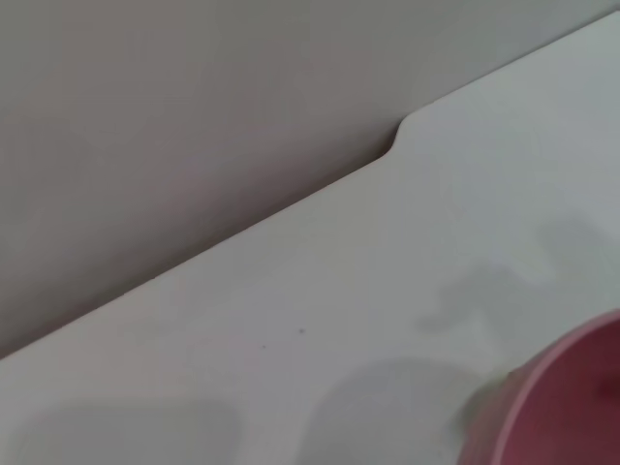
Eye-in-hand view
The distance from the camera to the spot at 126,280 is 381 millimetres.
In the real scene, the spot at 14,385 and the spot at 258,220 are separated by 198 millimetres, point to point.
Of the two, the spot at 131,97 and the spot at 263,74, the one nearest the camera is the spot at 131,97.
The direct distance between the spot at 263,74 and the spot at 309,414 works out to 189 millimetres.
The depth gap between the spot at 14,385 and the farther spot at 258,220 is 136 millimetres.
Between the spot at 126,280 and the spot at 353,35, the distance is 211 millimetres.
